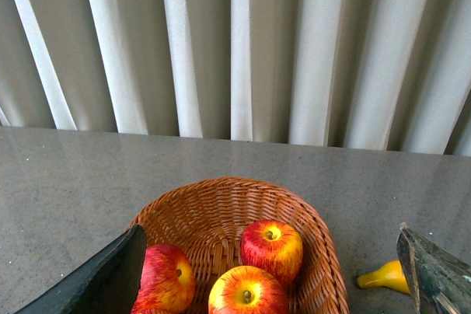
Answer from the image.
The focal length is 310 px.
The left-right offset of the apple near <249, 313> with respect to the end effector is 0.001 m left.
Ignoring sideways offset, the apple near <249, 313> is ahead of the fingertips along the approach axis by 0.087 m.
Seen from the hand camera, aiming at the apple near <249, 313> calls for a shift down.
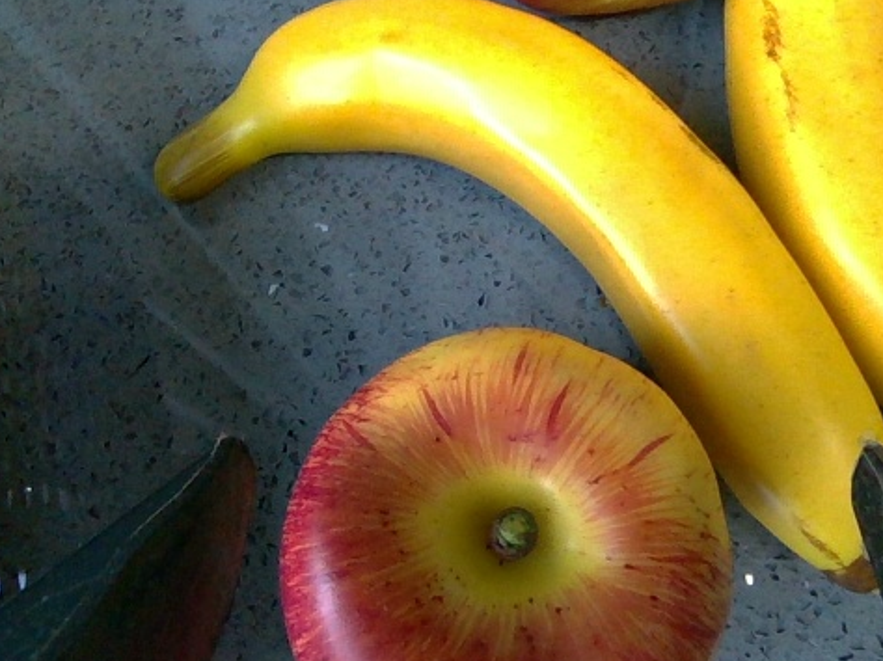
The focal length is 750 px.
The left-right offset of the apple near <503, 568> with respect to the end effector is 0.005 m left.
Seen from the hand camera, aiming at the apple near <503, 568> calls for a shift down.
